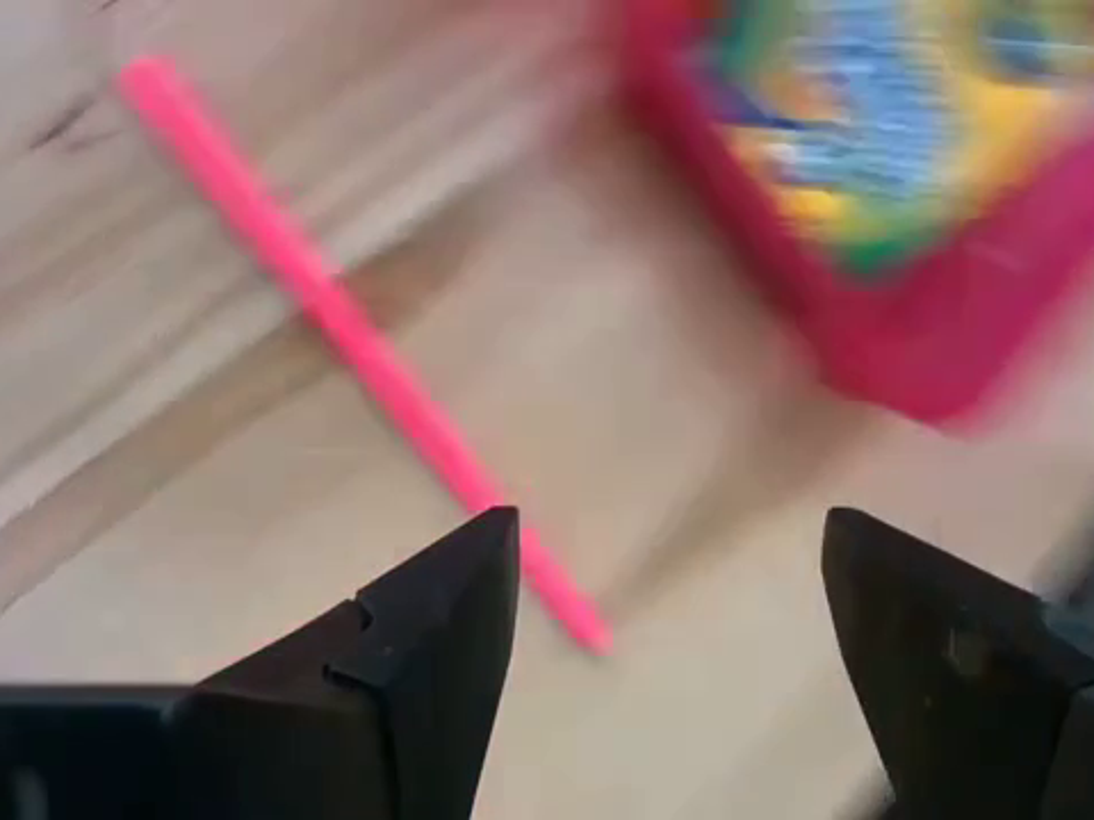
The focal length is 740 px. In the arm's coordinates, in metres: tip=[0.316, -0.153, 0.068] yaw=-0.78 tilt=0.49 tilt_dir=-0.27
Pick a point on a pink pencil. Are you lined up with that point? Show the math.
Pink pencil: at (153, 89)
Going straight down, the gripper lands at: (509, 454)
Gap right in the image ≈ -0.074 m
Gap up in the image ≈ 0.082 m
Image right, in the arm's axes = (cos(yaw), sin(yaw)) = (cos(-0.78), sin(-0.78)) = (0.711, -0.703)
Image up, in the arm's axes = (-sin(yaw), cos(yaw)) = (0.703, 0.711)
Move = gap right · image right + gap up · image up = -0.074 · (0.711, -0.703) + 0.082 · (0.703, 0.711) = (0.005, 0.110) m
Goal = tip + move = (0.316, -0.153) + (0.005, 0.110) = (0.321, -0.043) m
Length of the move = √(0.005² + 0.110²) = 0.110 m
Lined up (within 0.02 m)? 0.110 ≥ 0.02, so no
